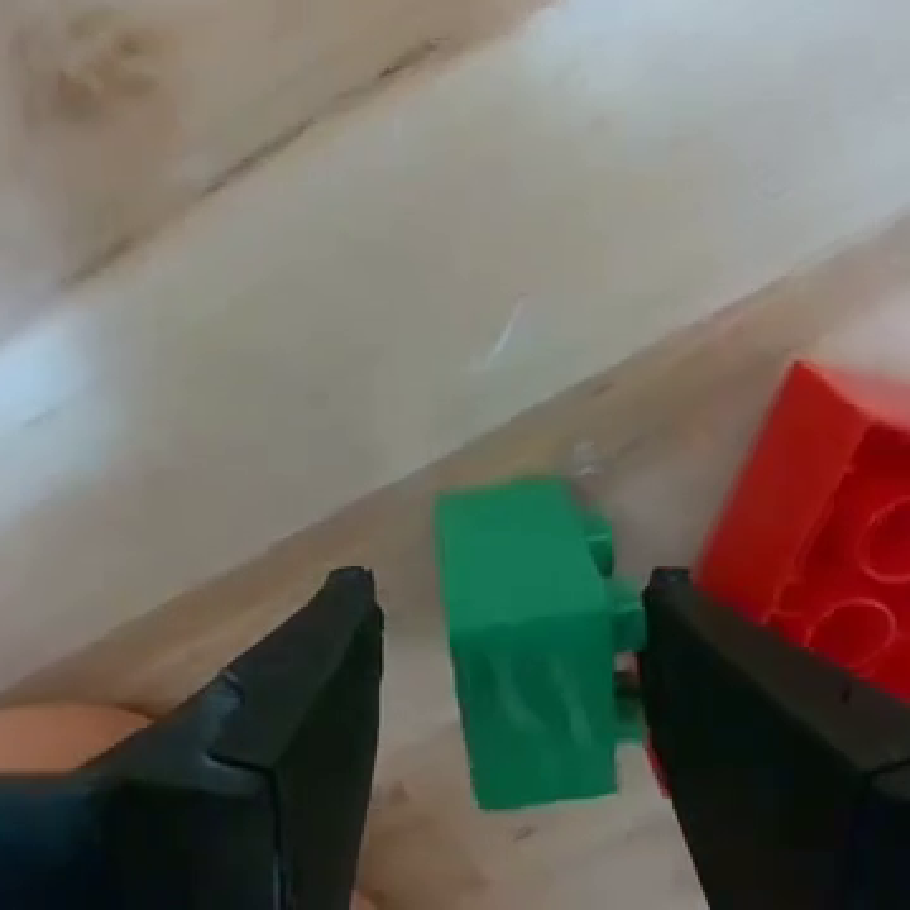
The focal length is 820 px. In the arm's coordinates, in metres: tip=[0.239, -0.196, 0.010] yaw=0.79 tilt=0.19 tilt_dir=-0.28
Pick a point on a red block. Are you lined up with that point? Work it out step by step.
Red block: pixel (903, 491)
Spot straight below the gripper: (512, 605)
Gap right in the picture: about 0.047 m
Gap up in the picture: about 0.018 m
Picture right, in the arm's axes = (cos(yaw), sin(yaw)) = (cos(0.79), sin(0.79)) = (0.704, 0.710)
Picture up, in the arm's axes = (-sin(yaw), cos(yaw)) = (-0.710, 0.704)
Move = gap right * picture right + gap up * picture up = 0.047 * (0.704, 0.710) + 0.018 * (-0.710, 0.704) = (0.020, 0.046) m
Goal = tip + move = (0.239, -0.196) + (0.020, 0.046) = (0.259, -0.150) m
Length of the move = sqrt(0.020^2 + 0.046^2) = 0.050 m
Lined up (within 0.02 m)? 0.050 >= 0.02, so no
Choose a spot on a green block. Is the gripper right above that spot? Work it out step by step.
Green block: pixel (544, 618)
Spot straight below the gripper: (512, 605)
Gap right in the picture: about 0.001 m
Gap up in the picture: about 0.011 m
Picture right, in the arm's axes = (cos(yaw), sin(yaw)) = (cos(0.79), sin(0.79)) = (0.704, 0.710)
Picture up, in the arm's axes = (-sin(yaw), cos(yaw)) = (-0.710, 0.704)
Move = gap right * picture right + gap up * picture up = 0.001 * (0.704, 0.710) + 0.011 * (-0.710, 0.704) = (-0.007, 0.008) m
Goal = tip + move = (0.239, -0.196) + (-0.007, 0.008) = (0.232, -0.188) m
Length of the move = sqrt((-0.007)^2 + 0.008^2) = 0.011 m
Lined up (within 0.02 m)? 0.011 < 0.02, so yes
